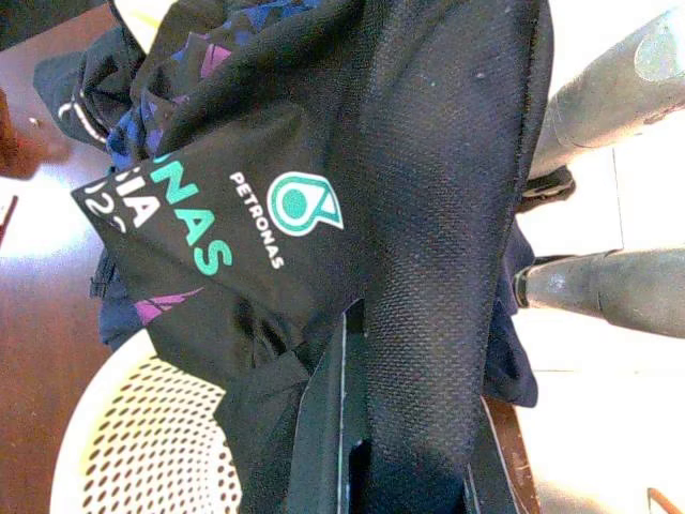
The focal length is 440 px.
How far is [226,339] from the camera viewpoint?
0.723ft

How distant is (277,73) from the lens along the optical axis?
147 millimetres

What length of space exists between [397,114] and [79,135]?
38.7 centimetres

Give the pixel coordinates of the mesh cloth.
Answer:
(450, 245)

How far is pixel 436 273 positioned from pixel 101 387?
35.5cm

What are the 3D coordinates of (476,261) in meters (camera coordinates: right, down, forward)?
(0.019, 0.001, 0.062)

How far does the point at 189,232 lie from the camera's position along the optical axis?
190 millimetres

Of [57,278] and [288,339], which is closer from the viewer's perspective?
[288,339]

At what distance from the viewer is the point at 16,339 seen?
0.463 metres

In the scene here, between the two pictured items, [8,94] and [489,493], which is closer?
[489,493]

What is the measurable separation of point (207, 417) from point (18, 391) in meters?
0.220

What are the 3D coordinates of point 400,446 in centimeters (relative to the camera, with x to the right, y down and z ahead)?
(0.8, 2.7, 6.1)

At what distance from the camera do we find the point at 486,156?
6.3 cm

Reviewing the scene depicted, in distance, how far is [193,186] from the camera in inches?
7.34

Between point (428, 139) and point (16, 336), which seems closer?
point (428, 139)

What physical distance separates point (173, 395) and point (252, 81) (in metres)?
0.319

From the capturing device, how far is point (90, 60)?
331 millimetres

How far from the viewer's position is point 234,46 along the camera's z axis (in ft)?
0.881
